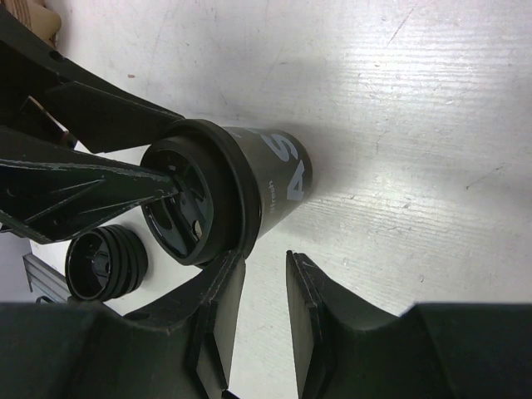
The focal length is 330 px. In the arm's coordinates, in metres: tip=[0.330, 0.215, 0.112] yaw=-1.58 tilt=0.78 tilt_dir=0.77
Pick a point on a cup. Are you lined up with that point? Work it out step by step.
Cup: at (249, 182)
Spot straight below the gripper: (344, 183)
Offset right in the image: about -0.012 m
Offset up in the image: about 0.022 m
Image right, in the arm's axes = (cos(yaw), sin(yaw)) = (cos(-1.58), sin(-1.58)) = (-0.009, -1.000)
Image up, in the arm's axes = (-sin(yaw), cos(yaw)) = (1.000, -0.009)
Move = offset right * image right + offset up * image up = -0.012 * (-0.009, -1.000) + 0.022 * (1.000, -0.009) = (0.022, 0.012) m
Goal = tip + move = (0.330, 0.215) + (0.022, 0.012) = (0.352, 0.227) m
Distance to move = sqrt(0.022^2 + 0.012^2) = 0.025 m
Lined up (within 0.02 m)? 0.025 >= 0.02, so no
